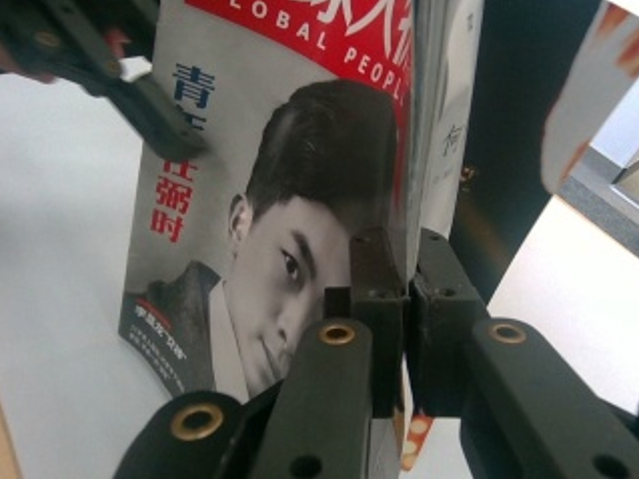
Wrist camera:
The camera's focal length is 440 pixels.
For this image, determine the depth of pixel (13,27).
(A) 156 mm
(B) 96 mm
(A)
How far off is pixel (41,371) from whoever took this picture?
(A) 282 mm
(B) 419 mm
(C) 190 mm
(A)
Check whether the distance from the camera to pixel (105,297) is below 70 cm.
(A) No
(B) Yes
(B)
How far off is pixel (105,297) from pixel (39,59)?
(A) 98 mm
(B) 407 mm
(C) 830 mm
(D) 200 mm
(D)
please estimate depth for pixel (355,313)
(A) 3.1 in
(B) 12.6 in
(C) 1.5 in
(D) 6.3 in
(A)
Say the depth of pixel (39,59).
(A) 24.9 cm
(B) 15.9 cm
(B)
